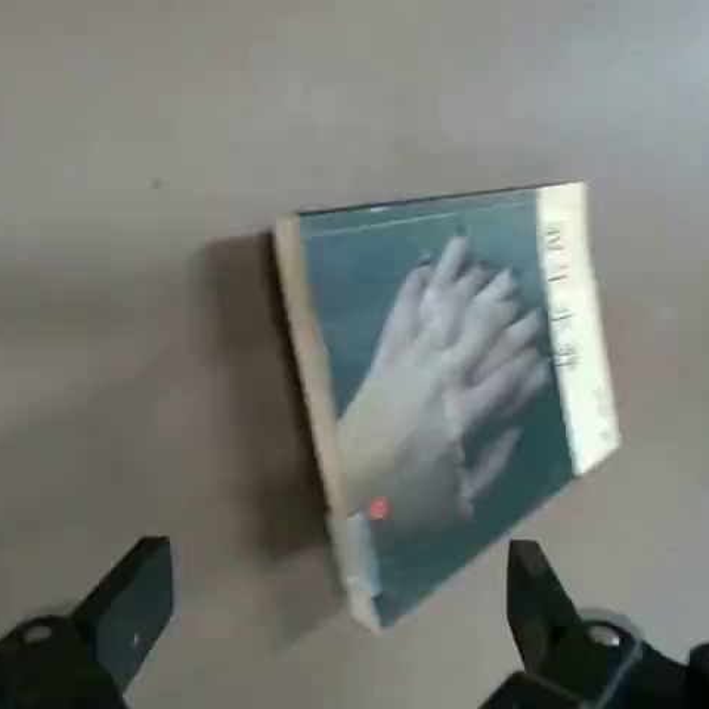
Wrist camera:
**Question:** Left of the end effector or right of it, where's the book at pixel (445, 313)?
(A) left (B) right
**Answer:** B

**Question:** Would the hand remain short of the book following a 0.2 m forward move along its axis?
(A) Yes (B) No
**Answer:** B

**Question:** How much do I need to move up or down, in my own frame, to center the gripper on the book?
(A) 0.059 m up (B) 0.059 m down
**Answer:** A

